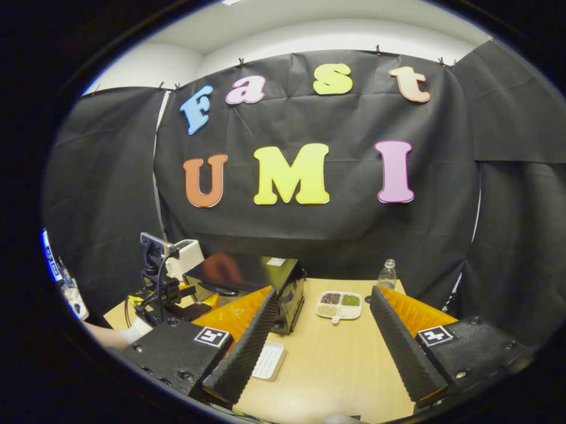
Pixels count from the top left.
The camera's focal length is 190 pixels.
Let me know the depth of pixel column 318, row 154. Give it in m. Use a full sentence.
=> The depth of pixel column 318, row 154 is 0.778 m.
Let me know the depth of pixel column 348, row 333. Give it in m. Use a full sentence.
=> The depth of pixel column 348, row 333 is 0.419 m.
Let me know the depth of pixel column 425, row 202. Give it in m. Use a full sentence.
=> The depth of pixel column 425, row 202 is 0.635 m.
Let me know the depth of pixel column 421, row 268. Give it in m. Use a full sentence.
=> The depth of pixel column 421, row 268 is 0.673 m.
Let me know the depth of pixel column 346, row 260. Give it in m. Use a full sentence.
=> The depth of pixel column 346, row 260 is 0.796 m.
